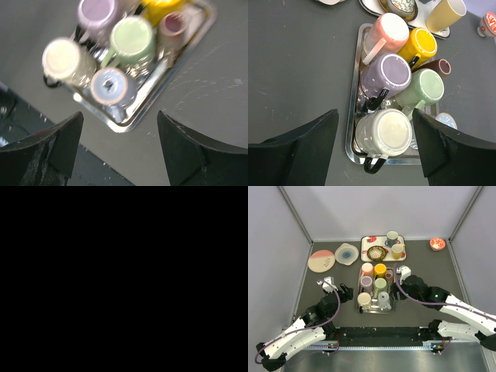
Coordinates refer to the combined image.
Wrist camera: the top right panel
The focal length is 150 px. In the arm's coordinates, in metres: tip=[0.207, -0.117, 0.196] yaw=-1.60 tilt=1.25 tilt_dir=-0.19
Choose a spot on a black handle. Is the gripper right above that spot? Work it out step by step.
Black handle: at (378, 164)
Spot straight below the gripper: (336, 130)
Offset right in the picture ≈ 0.064 m
Offset up in the picture ≈ -0.060 m
Picture right, in the arm's axes = (cos(yaw), sin(yaw)) = (cos(-1.60), sin(-1.60)) = (-0.029, -1.000)
Picture up, in the arm's axes = (-sin(yaw), cos(yaw)) = (1.000, -0.029)
Move = offset right × picture right + offset up × picture up = 0.064 × (-0.029, -1.000) + (-0.060) × (1.000, -0.029) = (-0.062, -0.062) m
Target = tip + move = (0.207, -0.117) + (-0.062, -0.062) = (0.145, -0.179) m
Length of the move = √((-0.062)² + (-0.062)²) = 0.088 m
Lined up (within 0.02 m)? 0.088 ≥ 0.02, so no
